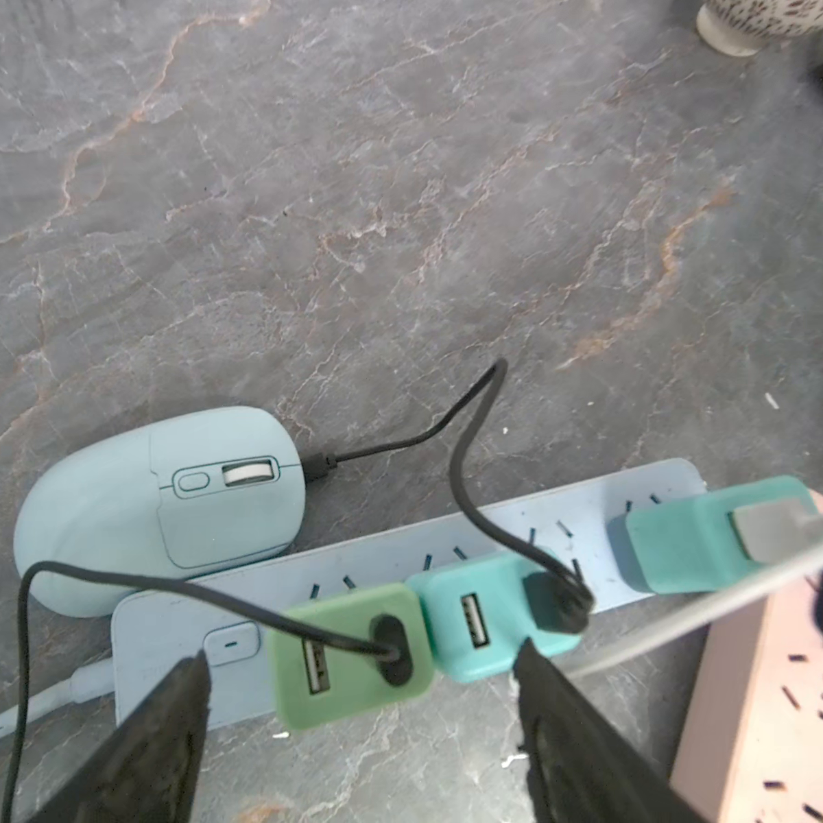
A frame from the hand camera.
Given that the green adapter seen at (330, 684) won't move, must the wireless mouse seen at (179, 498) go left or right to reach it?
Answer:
right
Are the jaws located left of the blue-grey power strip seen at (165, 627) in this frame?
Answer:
No.
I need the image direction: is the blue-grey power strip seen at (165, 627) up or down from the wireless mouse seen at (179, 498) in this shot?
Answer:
down
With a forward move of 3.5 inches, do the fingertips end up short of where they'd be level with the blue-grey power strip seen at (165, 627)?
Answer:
No.
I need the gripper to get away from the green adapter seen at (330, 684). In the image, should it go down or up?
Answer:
up
